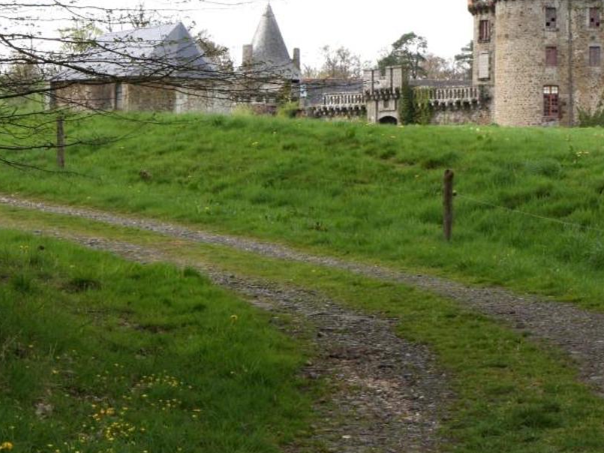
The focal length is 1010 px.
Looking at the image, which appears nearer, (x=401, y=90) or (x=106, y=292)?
(x=106, y=292)

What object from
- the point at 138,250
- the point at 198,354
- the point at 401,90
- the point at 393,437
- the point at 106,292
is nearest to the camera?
the point at 393,437

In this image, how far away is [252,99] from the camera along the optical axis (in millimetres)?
7558

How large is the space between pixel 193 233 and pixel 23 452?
1073 centimetres

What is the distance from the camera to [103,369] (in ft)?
25.0

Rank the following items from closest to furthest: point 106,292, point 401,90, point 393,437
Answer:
point 393,437 → point 106,292 → point 401,90

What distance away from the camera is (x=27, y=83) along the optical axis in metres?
7.68

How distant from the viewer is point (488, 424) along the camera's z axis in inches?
278

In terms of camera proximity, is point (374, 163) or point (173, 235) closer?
point (173, 235)

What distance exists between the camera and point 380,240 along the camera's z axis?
15100mm

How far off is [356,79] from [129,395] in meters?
71.4

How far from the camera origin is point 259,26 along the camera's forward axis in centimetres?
6273

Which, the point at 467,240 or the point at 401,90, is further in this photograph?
the point at 401,90

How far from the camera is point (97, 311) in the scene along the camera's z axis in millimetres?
9873

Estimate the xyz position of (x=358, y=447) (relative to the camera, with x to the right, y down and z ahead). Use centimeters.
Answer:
(39, 146, 686)

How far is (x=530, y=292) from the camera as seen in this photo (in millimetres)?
11867

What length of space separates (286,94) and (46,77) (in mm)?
1737

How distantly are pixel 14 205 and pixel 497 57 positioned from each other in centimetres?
4123

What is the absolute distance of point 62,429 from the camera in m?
6.12

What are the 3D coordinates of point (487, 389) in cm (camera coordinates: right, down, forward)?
(146, 129, 795)

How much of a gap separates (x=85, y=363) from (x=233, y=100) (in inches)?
85.4

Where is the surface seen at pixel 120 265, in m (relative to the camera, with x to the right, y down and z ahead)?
(-2.00, 0.42, 11.93)

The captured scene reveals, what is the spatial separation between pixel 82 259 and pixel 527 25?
4672 cm
